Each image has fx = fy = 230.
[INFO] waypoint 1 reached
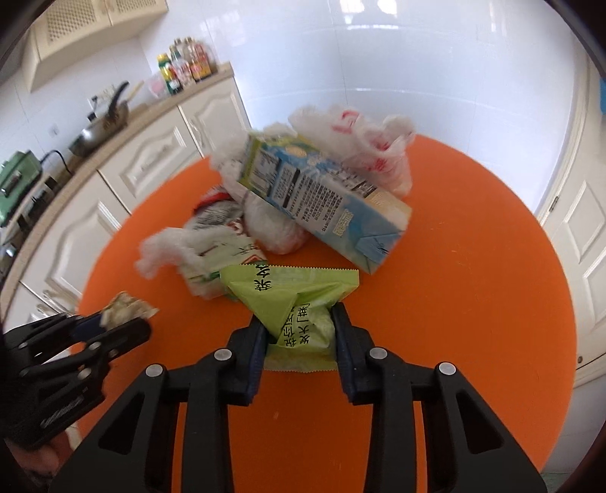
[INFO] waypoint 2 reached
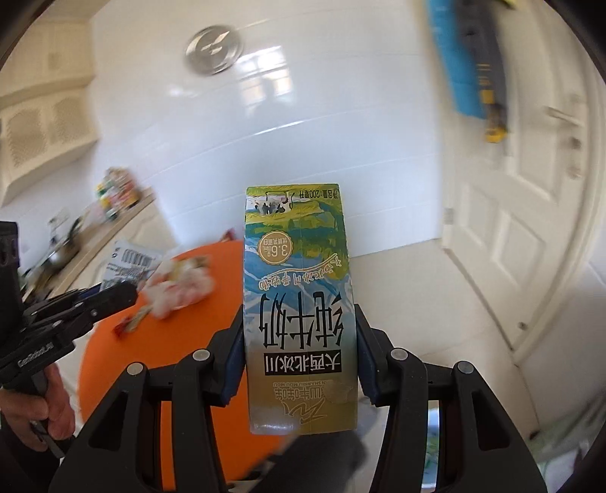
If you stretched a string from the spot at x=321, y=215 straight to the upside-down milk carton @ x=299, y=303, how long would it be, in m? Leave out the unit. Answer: 0.041
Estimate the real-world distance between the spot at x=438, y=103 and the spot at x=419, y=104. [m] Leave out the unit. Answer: 0.119
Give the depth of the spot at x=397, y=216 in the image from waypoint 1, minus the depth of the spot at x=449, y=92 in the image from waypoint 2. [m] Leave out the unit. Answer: -0.639
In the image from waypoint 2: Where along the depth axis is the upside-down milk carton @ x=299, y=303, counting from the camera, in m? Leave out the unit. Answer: 0.095
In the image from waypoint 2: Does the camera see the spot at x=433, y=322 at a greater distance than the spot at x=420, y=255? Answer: no
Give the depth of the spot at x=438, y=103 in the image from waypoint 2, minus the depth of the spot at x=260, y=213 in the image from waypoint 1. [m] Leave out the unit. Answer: 0.727
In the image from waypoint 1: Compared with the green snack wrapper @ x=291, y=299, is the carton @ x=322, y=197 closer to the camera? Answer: no
